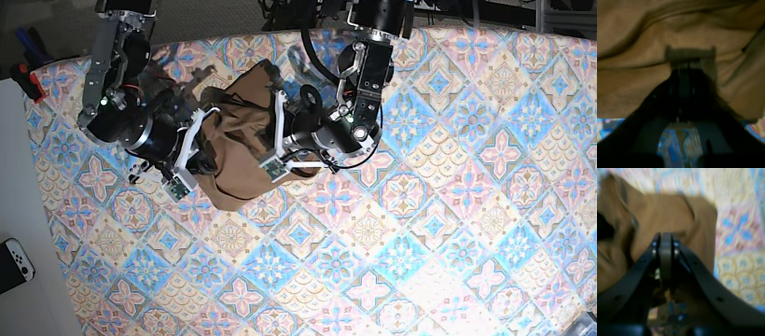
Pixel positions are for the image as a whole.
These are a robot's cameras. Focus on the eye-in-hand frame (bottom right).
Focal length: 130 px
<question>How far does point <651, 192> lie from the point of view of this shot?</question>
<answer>23.3 cm.</answer>
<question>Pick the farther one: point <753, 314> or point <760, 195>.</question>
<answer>Point <760, 195>.</answer>
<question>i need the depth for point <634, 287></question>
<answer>6.1 cm.</answer>
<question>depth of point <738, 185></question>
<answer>24.6 cm.</answer>
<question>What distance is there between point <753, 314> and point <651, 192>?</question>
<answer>24.1 cm.</answer>
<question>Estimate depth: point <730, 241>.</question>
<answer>23.4 cm.</answer>
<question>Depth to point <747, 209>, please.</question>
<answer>24.2 cm.</answer>
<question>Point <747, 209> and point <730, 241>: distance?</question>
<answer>6.7 cm.</answer>
